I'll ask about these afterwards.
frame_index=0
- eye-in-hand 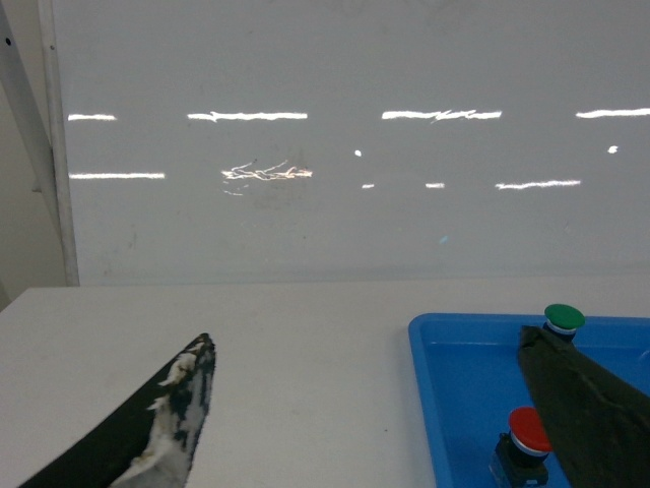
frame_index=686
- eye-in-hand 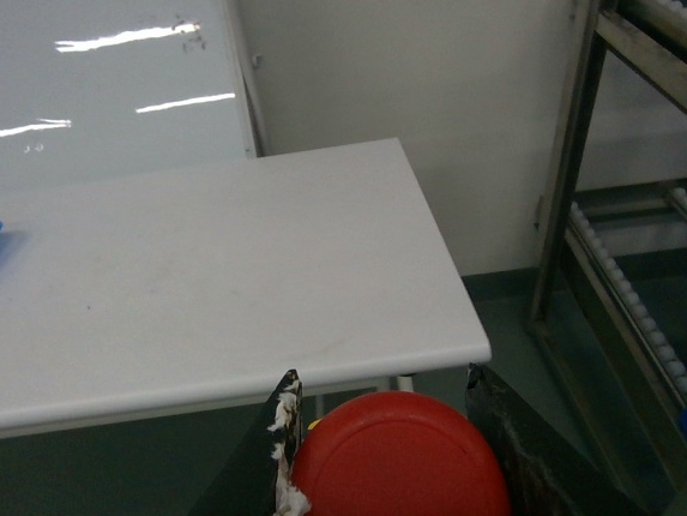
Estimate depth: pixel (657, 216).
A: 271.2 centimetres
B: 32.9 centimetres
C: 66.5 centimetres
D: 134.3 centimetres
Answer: D
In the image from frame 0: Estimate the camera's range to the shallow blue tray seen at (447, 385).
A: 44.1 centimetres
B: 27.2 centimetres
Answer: A
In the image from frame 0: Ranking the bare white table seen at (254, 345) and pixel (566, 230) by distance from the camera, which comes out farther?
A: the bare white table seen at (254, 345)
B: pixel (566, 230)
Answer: B
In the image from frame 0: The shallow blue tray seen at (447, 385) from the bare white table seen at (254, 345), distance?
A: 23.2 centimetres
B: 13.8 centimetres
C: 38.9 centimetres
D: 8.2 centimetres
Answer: A
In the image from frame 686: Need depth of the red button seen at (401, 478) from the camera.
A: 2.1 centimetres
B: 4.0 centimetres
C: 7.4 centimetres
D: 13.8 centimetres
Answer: C
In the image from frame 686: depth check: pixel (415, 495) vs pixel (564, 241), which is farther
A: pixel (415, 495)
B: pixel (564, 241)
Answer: B
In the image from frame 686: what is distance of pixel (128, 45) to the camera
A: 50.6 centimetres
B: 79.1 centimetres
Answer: B
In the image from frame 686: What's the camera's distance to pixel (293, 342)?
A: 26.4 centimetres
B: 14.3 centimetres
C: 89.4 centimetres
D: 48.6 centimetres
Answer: D
